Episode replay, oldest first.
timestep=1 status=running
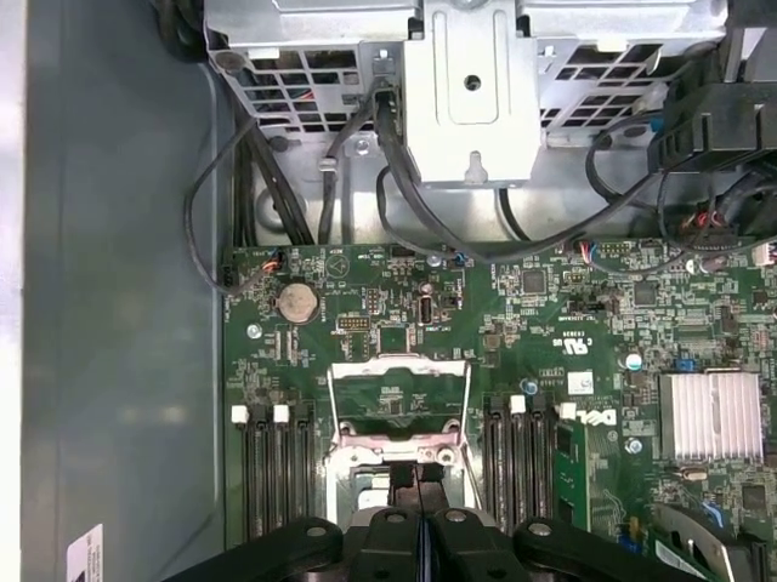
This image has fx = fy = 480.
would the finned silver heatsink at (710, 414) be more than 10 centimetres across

No

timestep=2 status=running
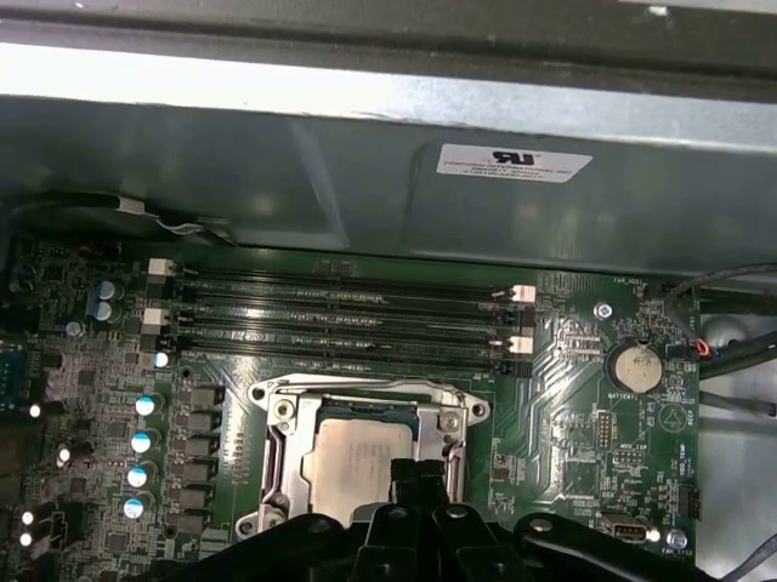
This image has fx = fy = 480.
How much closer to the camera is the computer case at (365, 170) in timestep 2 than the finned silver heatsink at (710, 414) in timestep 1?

12.4 centimetres

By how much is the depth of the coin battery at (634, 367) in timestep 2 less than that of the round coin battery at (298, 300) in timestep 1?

4.4 centimetres

